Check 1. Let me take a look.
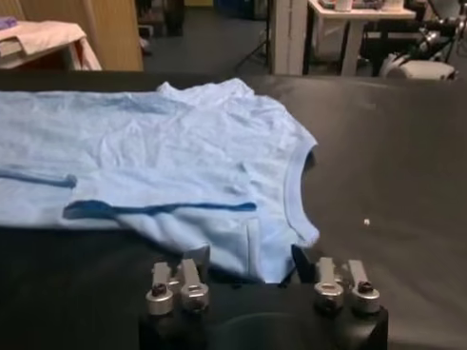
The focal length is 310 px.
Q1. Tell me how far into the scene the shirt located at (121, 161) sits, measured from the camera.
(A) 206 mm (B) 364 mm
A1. (B)

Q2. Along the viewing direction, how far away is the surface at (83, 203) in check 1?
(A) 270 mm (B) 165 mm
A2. (A)

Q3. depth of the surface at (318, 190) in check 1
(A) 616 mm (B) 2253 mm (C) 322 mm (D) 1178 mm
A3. (C)

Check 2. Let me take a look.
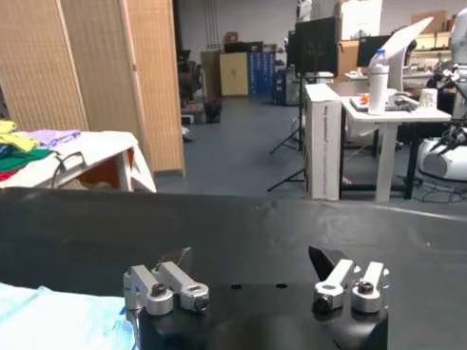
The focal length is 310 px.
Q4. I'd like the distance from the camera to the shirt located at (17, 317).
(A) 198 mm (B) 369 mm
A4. (B)

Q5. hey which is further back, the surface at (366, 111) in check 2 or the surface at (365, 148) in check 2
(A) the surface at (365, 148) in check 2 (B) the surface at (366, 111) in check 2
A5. (A)

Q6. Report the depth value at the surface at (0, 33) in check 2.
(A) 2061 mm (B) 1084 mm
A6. (A)

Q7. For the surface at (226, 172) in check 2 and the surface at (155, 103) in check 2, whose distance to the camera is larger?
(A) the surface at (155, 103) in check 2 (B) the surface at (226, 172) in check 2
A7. (B)

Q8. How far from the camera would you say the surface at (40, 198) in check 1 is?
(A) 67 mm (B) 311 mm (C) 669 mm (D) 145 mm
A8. (B)

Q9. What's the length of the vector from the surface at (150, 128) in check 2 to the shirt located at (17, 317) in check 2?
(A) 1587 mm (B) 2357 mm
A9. (B)

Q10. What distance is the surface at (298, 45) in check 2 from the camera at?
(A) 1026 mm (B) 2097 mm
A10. (B)

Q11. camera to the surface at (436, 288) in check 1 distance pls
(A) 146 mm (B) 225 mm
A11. (B)

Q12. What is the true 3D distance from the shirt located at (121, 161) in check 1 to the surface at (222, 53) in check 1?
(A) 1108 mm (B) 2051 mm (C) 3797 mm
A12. (C)

